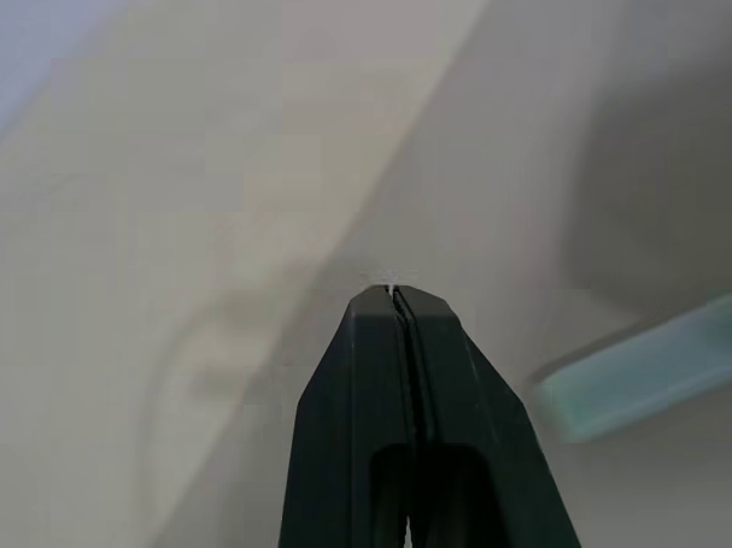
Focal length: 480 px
The 3D distance between pixel <198, 334> and pixel <332, 252> comes to 7.9 centimeters.
Along the depth axis, pixel <205, 453> lies beyond pixel <451, 389> by 14.3 centimeters.
Pixel <400, 305> and pixel <451, 389> are 2.2 centimeters apart.
Comparing pixel <356, 152> and pixel <445, 418>, the more distant object is pixel <356, 152>.
The picture puts pixel <332, 252> at a depth of 23.5 centimeters.
Between pixel <198, 334> and pixel <400, 305>, the more distant from the lens is pixel <198, 334>.
